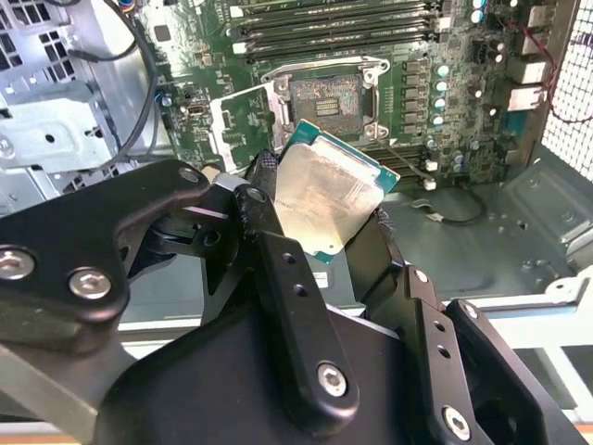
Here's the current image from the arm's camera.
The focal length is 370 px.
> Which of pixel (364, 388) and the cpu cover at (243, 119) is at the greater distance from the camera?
cpu cover at (243, 119)
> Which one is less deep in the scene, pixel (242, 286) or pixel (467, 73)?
pixel (242, 286)
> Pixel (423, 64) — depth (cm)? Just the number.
28.8
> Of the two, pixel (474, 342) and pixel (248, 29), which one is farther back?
pixel (248, 29)
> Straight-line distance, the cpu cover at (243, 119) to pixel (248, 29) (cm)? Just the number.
7.3
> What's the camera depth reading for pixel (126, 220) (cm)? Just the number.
7.8
